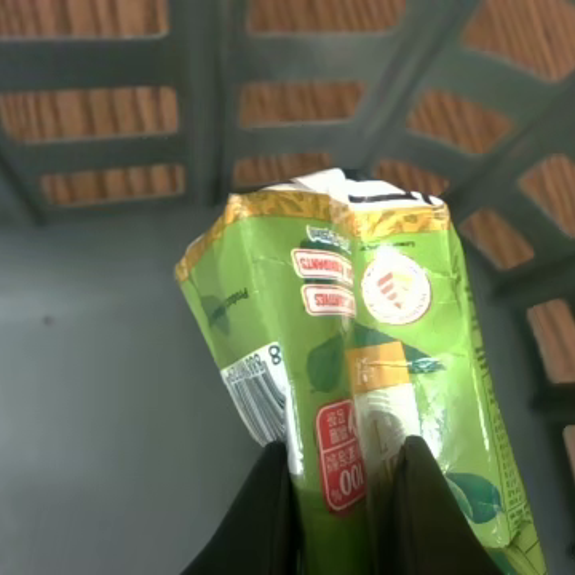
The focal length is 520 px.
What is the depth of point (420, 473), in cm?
6.8
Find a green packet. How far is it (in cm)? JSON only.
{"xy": [323, 273], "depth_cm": 8.1}
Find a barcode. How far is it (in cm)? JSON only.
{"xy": [259, 400], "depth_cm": 8.2}
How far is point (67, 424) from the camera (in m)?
0.119
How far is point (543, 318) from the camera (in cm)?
12.4
